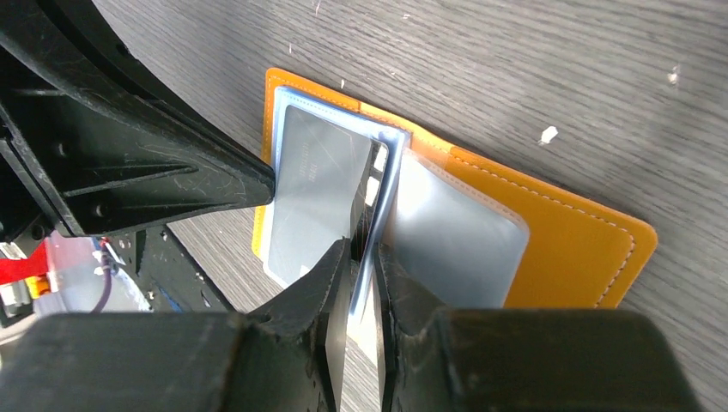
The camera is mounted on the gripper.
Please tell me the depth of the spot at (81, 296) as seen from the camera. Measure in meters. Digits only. 0.559
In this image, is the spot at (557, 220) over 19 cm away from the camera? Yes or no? no
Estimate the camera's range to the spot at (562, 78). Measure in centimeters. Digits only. 10.0
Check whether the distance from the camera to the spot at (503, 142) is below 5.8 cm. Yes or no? no
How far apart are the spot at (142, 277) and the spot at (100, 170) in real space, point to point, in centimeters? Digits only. 23.6
